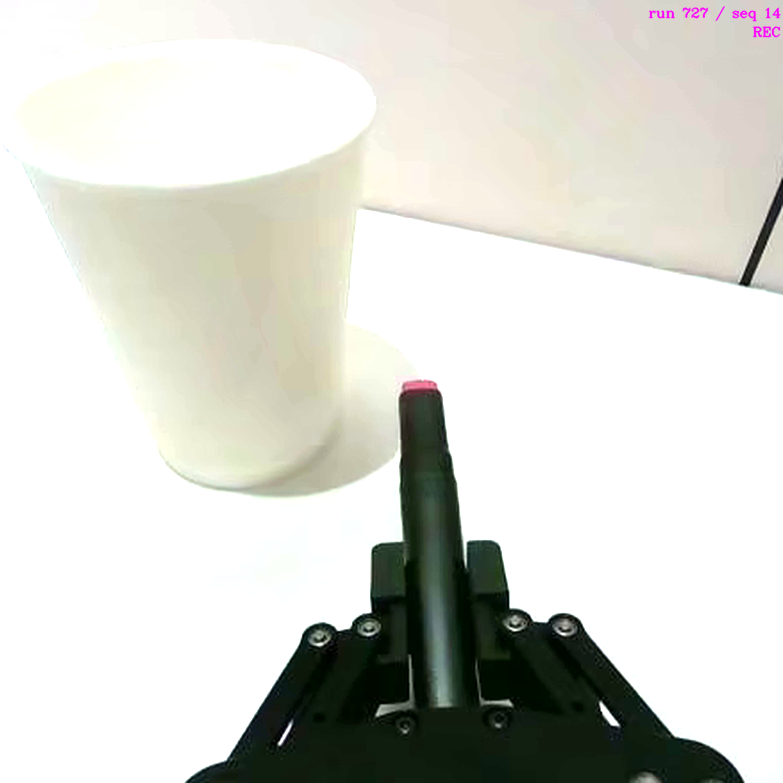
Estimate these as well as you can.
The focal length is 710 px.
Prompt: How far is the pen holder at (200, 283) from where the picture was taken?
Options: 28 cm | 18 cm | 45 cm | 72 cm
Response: 18 cm

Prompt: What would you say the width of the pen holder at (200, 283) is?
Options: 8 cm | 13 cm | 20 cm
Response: 8 cm

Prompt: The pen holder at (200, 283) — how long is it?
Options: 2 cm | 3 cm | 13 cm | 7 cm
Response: 13 cm

